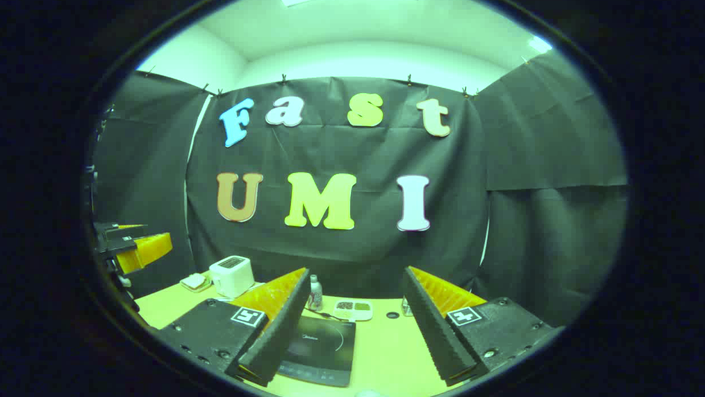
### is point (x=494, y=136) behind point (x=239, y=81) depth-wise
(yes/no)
No.

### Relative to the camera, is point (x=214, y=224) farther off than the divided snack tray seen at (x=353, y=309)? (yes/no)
Yes.

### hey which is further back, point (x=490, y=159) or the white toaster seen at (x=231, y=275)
Point (x=490, y=159).

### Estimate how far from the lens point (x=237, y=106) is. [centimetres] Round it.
Roughly 98 centimetres.

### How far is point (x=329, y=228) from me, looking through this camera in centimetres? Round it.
Roughly 88 centimetres.

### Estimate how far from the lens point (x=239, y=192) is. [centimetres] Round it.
Roughly 92 centimetres.

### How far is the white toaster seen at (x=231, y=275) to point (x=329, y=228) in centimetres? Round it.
Roughly 53 centimetres.

